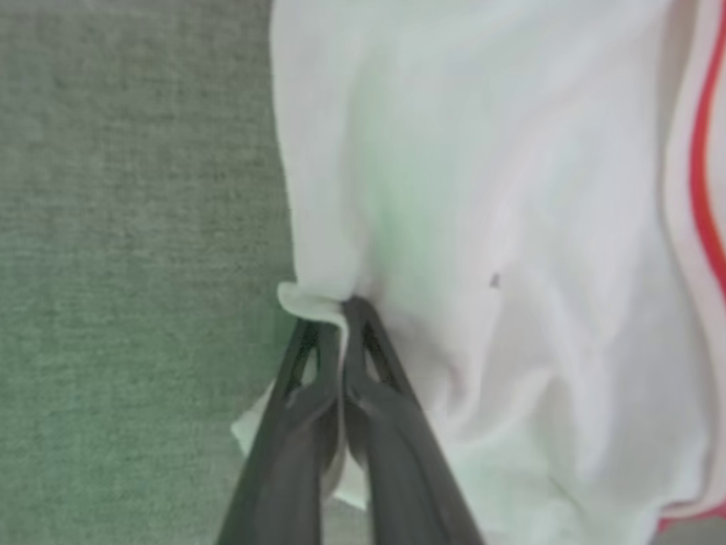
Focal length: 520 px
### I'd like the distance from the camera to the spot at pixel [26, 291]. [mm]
around 79 mm

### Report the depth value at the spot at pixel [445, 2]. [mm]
around 72 mm

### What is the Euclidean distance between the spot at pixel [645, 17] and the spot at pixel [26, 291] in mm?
around 107 mm

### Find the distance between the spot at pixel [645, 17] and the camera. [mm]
around 78 mm

